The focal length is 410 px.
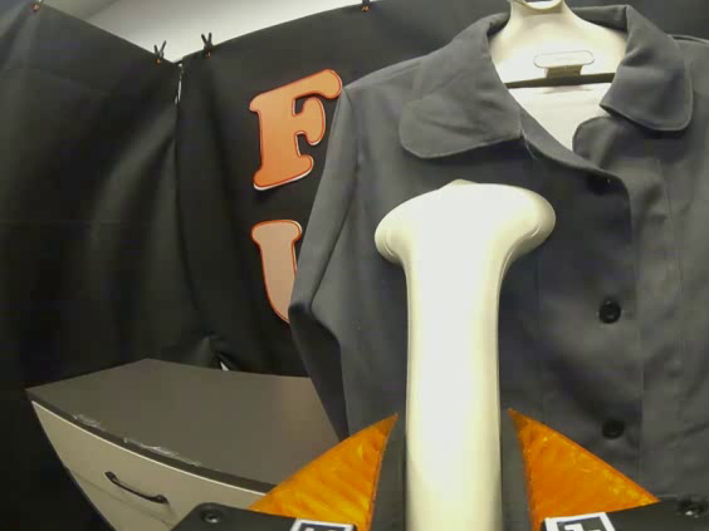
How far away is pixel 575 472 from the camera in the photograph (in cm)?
8.6

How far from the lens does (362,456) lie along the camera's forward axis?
0.113 meters

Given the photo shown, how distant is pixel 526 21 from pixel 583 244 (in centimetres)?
24.7

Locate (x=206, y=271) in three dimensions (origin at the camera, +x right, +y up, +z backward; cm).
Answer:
(-46.4, -2.6, -122.6)

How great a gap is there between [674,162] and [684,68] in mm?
97

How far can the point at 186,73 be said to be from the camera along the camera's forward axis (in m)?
1.255

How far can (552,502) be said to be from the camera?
0.075 metres

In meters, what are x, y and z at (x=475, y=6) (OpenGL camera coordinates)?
(0.280, 0.806, -0.869)

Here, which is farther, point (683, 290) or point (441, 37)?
point (441, 37)

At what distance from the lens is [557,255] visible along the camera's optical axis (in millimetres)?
244

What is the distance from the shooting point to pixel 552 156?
23.3 centimetres

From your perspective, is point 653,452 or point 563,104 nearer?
point 653,452

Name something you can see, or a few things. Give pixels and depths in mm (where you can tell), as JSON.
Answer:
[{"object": "grey cabinet", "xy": [190, 429], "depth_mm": 428}, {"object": "white hanger", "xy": [555, 47]}, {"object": "dark grey buttoned shirt", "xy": [683, 279], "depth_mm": 208}, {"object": "white garment steamer", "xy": [453, 368], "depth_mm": 125}]

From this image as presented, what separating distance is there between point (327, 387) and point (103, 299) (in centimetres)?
93.2

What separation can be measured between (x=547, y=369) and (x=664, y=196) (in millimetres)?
161

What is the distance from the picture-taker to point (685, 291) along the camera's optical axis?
0.206 meters

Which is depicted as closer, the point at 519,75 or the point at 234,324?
the point at 519,75

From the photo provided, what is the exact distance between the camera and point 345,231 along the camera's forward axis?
0.966 ft
